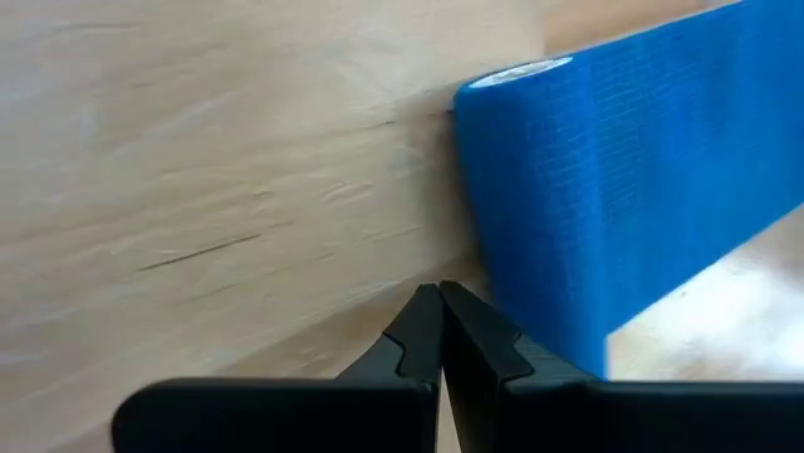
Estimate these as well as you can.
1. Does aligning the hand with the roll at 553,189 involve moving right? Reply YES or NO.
YES
